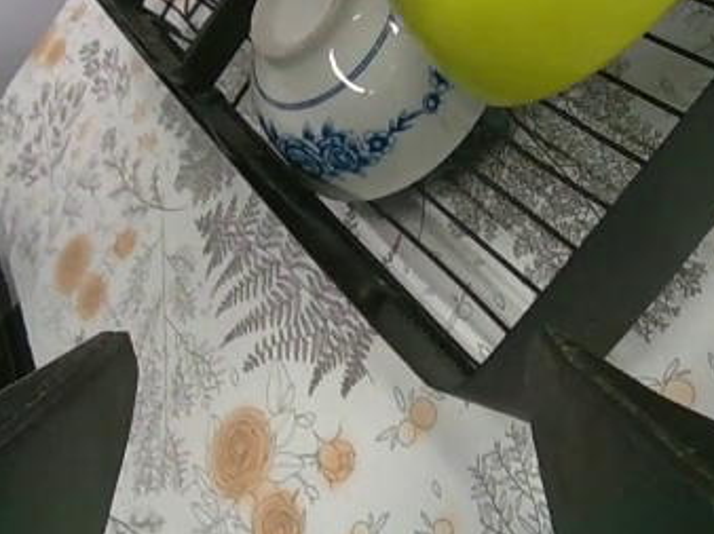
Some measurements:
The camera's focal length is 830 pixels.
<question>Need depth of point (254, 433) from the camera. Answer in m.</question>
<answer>about 0.366 m</answer>
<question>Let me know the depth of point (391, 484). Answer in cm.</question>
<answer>about 31.1 cm</answer>
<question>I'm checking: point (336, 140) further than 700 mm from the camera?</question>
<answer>no</answer>
